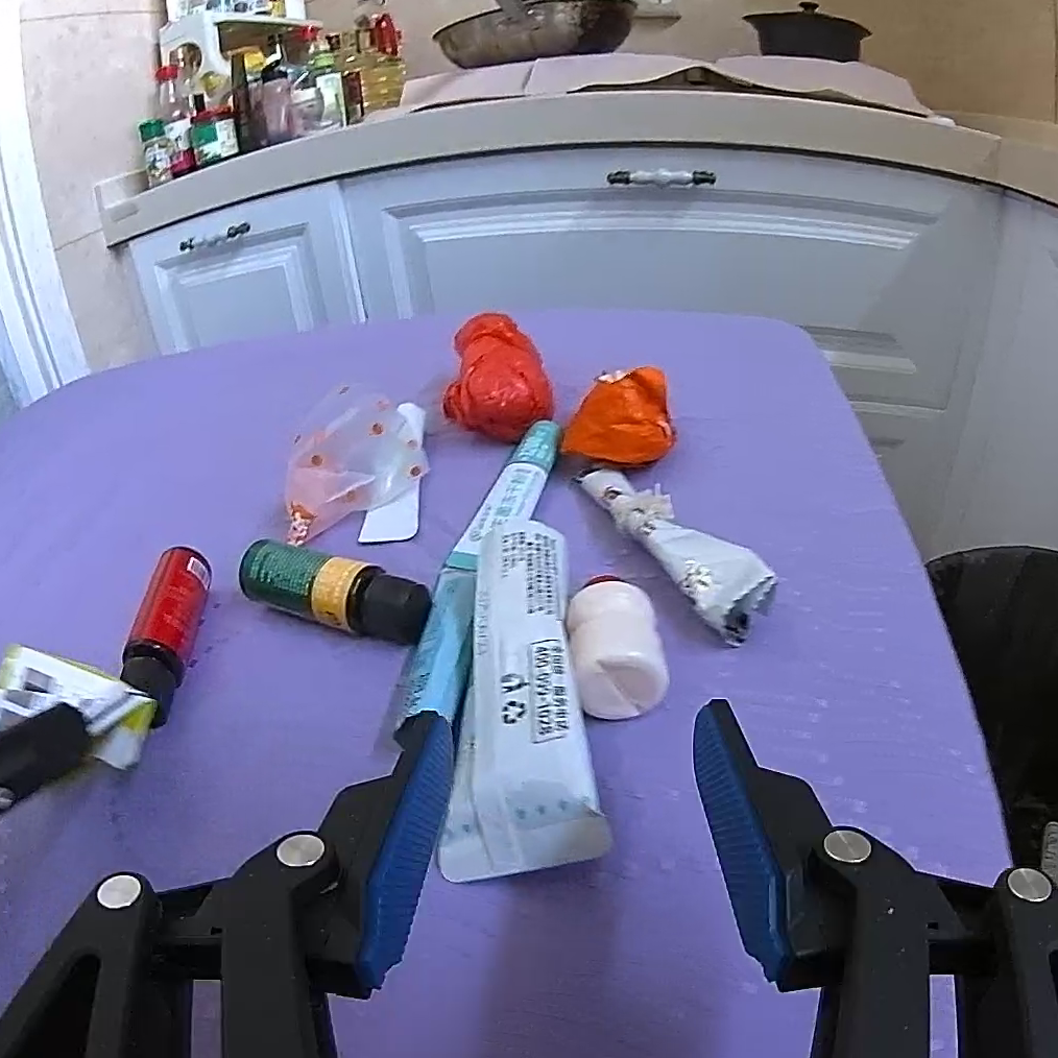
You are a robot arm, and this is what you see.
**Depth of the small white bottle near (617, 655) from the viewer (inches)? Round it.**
6

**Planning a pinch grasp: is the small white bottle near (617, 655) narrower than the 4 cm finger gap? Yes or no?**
yes

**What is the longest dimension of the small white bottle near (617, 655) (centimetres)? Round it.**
4

